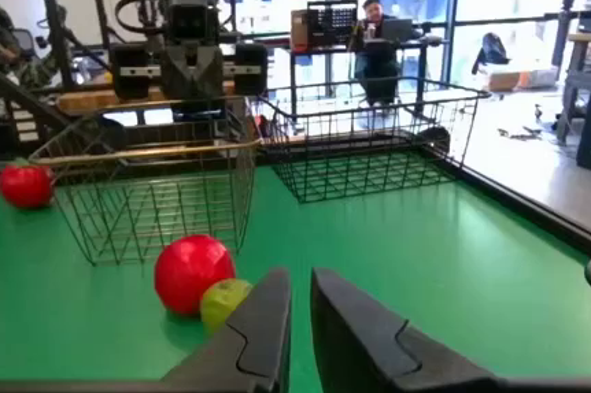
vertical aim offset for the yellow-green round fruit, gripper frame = down by 12.3 centimeters
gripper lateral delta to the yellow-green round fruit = left by 4.6 centimeters
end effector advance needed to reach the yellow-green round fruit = 20.9 centimeters
